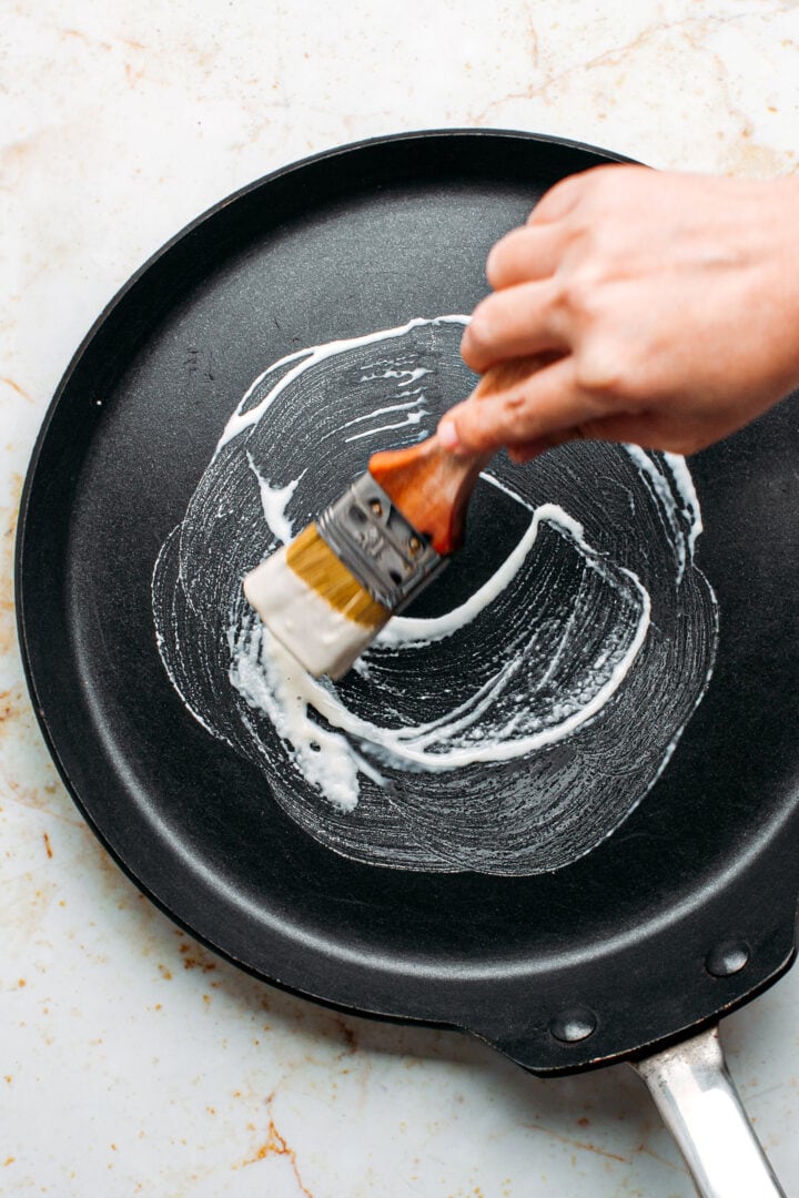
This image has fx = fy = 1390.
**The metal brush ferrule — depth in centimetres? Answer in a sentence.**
The metal brush ferrule has a depth from the camera of 42.6 centimeters.

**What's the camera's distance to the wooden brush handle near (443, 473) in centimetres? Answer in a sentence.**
The depth of the wooden brush handle near (443, 473) is 42.3 centimeters.

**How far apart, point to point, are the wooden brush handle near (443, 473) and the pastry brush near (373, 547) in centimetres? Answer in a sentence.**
The wooden brush handle near (443, 473) and the pastry brush near (373, 547) are 3.1 centimeters apart.

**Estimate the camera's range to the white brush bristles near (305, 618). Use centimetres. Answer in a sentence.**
Measured from the camera, the white brush bristles near (305, 618) are 43.5 centimeters away.

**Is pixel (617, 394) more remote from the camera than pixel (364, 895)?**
no

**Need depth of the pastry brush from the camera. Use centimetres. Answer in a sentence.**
The pastry brush sits 42.6 centimeters from the camera.

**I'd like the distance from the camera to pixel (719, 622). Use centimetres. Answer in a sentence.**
Pixel (719, 622) is at a depth of 48.2 centimeters.

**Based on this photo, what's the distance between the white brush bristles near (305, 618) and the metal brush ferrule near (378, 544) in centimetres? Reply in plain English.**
Straight-line distance, the white brush bristles near (305, 618) to the metal brush ferrule near (378, 544): 3.4 centimeters.

